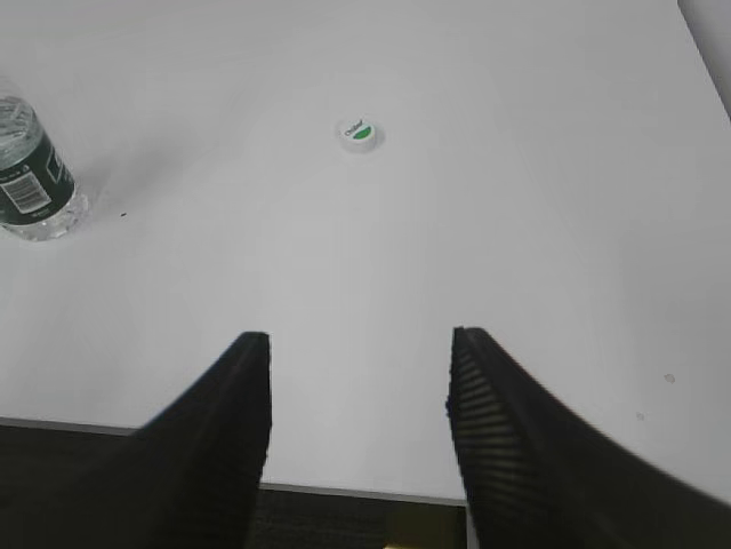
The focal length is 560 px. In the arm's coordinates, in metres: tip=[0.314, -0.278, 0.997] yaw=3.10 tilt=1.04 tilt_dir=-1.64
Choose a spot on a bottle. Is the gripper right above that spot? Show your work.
Bottle: pixel (41, 200)
Spot straight below the gripper: (337, 541)
Gap right in the image: about -0.205 m
Gap up in the image: about 0.207 m
Image right, in the arm's axes = (cos(yaw), sin(yaw)) = (cos(3.10), sin(3.10)) = (-0.999, 0.042)
Image up, in the arm's axes = (-sin(yaw), cos(yaw)) = (-0.042, -0.999)
Move = gap right * image right + gap up * image up = -0.205 * (-0.999, 0.042) + 0.207 * (-0.042, -0.999) = (0.196, -0.215) m
Target = tip + move = (0.314, -0.278) + (0.196, -0.215) = (0.510, -0.493) m
Distance to move = sqrt(0.196^2 + (-0.215)^2) = 0.291 m
Lined up (within 0.02 m)? 0.291 >= 0.02, so no
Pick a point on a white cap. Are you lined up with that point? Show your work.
White cap: pixel (356, 132)
Spot straight below the gripper: (337, 541)
Gap right in the image: about 0.012 m
Gap up in the image: about 0.309 m
Image right, in the arm's axes = (cos(yaw), sin(yaw)) = (cos(3.10), sin(3.10)) = (-0.999, 0.042)
Image up, in the arm's axes = (-sin(yaw), cos(yaw)) = (-0.042, -0.999)
Move = gap right * image right + gap up * image up = 0.012 * (-0.999, 0.042) + 0.309 * (-0.042, -0.999) = (-0.025, -0.308) m
Target = tip + move = (0.314, -0.278) + (-0.025, -0.308) = (0.289, -0.586) m
Distance to move = sqrt((-0.025)^2 + (-0.308)^2) = 0.309 m
Lined up (within 0.02 m)? 0.309 >= 0.02, so no
